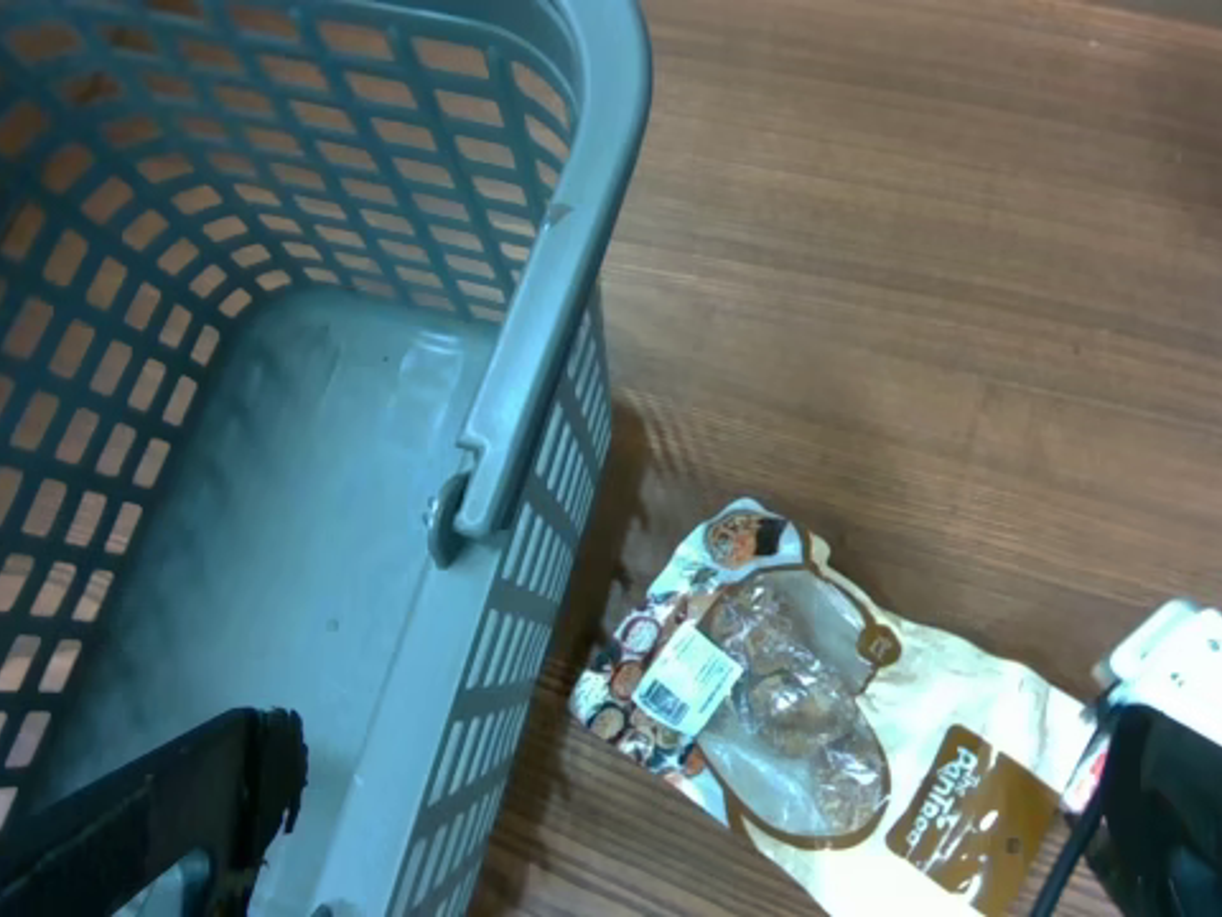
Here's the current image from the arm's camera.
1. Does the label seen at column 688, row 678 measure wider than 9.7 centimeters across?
no
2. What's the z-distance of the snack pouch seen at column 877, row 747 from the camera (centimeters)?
40.2 centimeters
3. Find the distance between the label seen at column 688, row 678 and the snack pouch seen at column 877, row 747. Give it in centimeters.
9.8 centimeters
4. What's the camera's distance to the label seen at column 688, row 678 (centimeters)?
41.8 centimeters
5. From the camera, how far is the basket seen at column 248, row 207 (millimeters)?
409 millimeters
